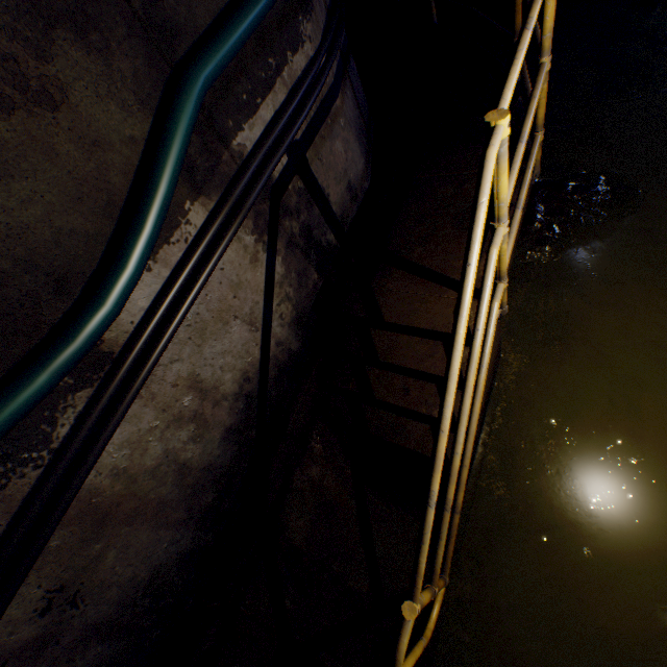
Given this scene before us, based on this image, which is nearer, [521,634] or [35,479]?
[35,479]

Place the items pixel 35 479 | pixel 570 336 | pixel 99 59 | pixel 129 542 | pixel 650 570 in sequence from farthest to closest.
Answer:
pixel 570 336, pixel 650 570, pixel 129 542, pixel 35 479, pixel 99 59

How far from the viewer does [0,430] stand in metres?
1.17

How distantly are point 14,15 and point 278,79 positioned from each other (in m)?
1.35

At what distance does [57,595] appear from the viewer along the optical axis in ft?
5.16

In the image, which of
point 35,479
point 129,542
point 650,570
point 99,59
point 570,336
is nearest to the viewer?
point 99,59

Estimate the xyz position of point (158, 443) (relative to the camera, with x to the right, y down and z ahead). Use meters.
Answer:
(-0.98, 0.62, 1.87)

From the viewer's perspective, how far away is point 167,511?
2.00 m

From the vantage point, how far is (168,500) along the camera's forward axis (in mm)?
1991

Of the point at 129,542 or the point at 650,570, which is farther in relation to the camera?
the point at 650,570

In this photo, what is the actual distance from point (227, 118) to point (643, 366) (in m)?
3.32

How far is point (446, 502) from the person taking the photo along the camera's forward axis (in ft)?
5.78

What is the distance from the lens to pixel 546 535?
7.55 feet

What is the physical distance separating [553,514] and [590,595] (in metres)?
0.45

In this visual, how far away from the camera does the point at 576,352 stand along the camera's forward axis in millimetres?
2736

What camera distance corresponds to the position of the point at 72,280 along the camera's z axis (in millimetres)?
1373

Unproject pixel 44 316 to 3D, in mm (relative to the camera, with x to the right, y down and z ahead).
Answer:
(-1143, -68, 1318)

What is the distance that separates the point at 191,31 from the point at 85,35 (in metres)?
0.52

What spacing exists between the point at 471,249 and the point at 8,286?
167cm

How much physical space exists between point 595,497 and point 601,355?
107 cm

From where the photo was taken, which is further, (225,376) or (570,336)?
(570,336)

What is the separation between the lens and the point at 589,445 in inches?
95.6

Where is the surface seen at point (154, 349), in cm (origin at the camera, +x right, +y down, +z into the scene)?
(-88, 8, 165)
